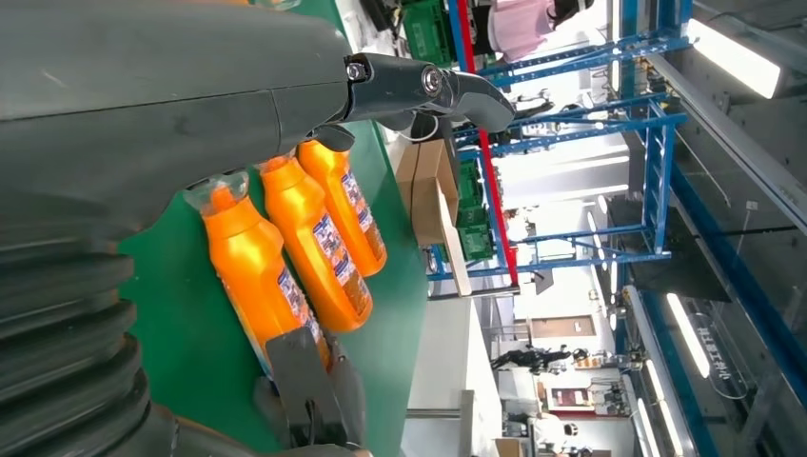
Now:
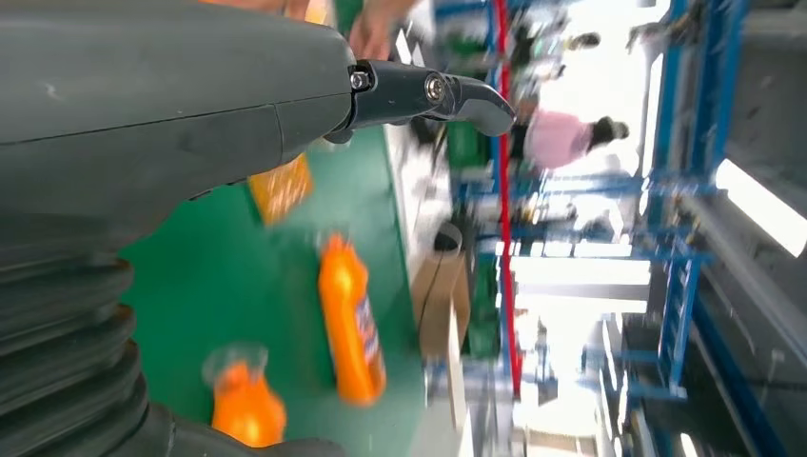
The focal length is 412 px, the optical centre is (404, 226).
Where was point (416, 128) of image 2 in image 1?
[370, 6]
